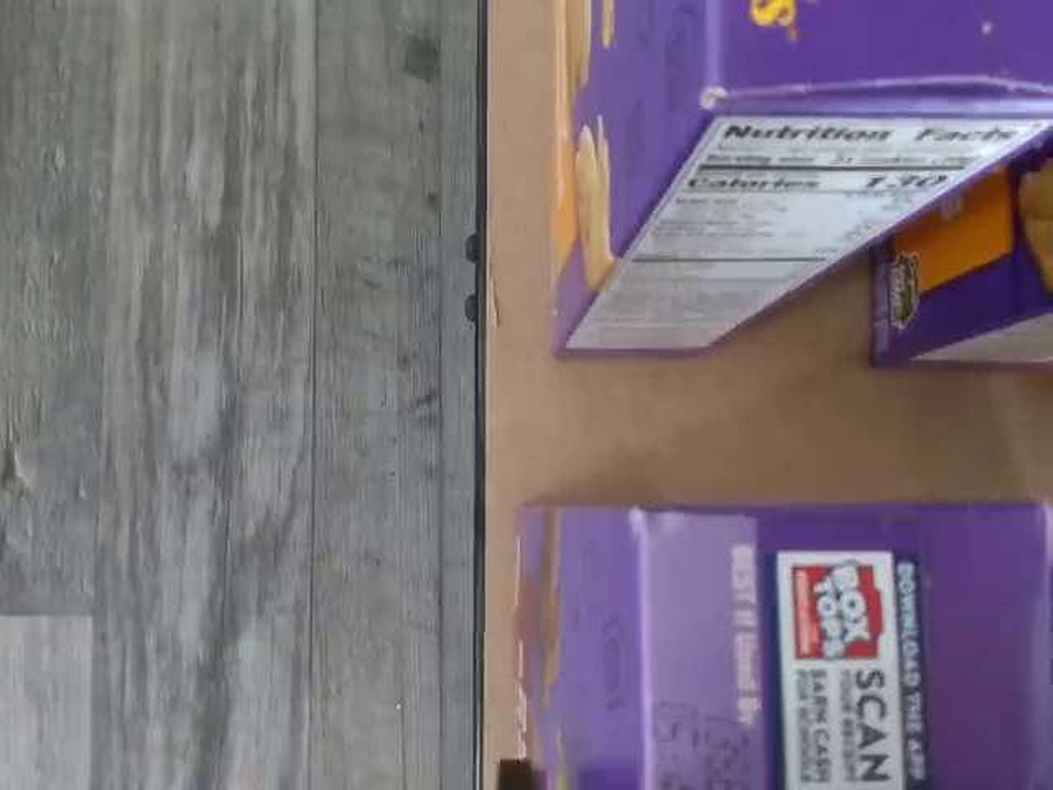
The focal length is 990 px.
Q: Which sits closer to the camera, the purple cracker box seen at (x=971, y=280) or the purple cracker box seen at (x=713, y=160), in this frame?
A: the purple cracker box seen at (x=713, y=160)
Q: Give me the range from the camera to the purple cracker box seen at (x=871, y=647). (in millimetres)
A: 104 mm
